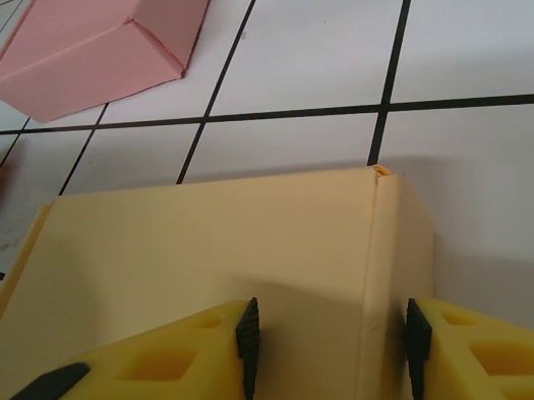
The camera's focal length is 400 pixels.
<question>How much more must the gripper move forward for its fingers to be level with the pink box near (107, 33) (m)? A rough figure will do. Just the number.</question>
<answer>0.16</answer>
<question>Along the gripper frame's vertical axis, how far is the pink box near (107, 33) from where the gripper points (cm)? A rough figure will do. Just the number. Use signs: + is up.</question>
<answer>4</answer>
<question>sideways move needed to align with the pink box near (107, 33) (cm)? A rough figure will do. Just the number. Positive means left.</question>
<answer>12</answer>
